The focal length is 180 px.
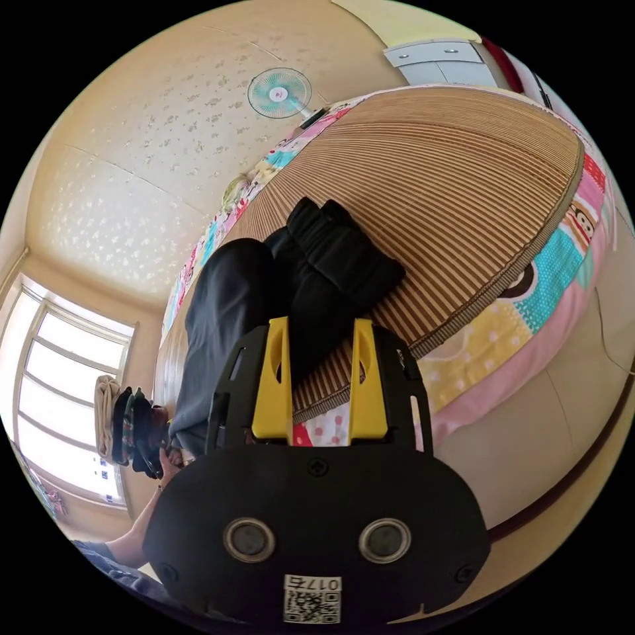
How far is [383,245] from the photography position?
0.654 ft

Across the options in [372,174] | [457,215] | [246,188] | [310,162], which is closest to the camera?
[457,215]

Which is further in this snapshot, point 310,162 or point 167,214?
point 167,214

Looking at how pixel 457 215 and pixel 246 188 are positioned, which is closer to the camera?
pixel 457 215

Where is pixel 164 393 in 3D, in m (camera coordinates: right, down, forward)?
(-0.815, 0.363, 0.762)

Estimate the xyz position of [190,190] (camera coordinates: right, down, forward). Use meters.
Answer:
(-1.012, -1.087, 1.064)

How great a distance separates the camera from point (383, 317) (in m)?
0.174

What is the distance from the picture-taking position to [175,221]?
120.0cm

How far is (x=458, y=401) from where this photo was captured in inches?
4.64

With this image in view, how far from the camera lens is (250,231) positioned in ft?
1.703

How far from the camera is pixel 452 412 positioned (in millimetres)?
120

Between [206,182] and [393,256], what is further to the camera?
[206,182]

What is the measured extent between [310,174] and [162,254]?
1784mm

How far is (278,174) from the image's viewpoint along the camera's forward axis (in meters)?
0.597

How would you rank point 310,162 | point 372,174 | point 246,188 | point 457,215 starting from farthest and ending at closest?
point 246,188
point 310,162
point 372,174
point 457,215

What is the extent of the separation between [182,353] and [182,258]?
1.395m

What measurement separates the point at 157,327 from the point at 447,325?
250.5 cm

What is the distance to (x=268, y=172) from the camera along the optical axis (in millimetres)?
751

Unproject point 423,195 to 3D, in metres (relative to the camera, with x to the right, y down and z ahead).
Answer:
(0.138, -0.167, 0.181)

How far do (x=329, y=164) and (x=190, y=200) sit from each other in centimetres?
146.2

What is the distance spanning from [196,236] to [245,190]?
0.825 meters

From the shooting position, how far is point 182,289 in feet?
3.635

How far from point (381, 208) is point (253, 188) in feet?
3.005
